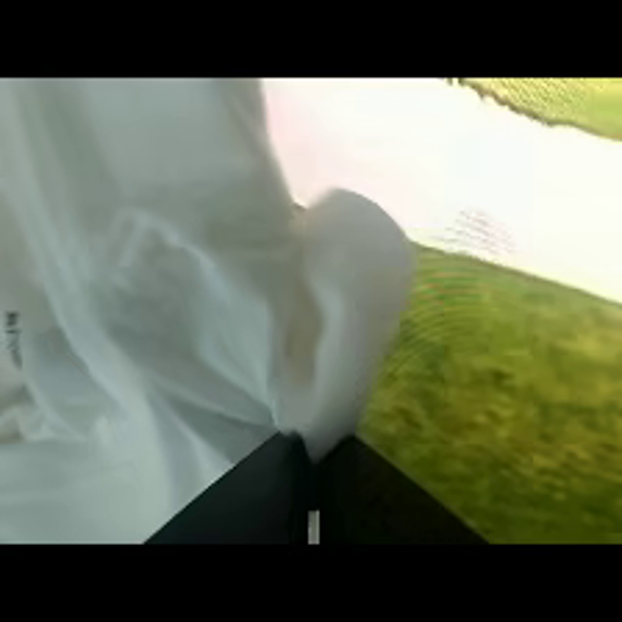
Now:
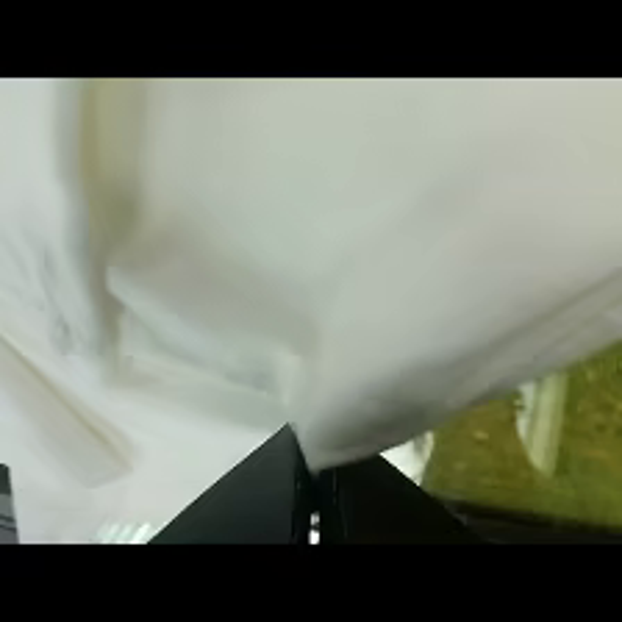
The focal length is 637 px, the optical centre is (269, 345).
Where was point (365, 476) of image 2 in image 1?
on the gripper
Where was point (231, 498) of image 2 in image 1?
on the gripper
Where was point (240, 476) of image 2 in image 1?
on the gripper
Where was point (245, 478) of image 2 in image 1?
on the gripper
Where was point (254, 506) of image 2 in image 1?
on the gripper
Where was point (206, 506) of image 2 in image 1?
on the gripper
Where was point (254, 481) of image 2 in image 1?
on the gripper
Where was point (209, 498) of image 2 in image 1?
on the gripper
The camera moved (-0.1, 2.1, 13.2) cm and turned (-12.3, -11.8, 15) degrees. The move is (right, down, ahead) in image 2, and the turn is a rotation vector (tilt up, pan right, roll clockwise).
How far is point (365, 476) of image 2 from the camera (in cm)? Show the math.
Same point in image 1: it moves with the camera, so can't triangulate
Estimated depth ≈ 12.8 cm
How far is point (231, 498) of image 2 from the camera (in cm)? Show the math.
Same point in image 1: it moves with the camera, so can't triangulate
Estimated depth ≈ 11.4 cm
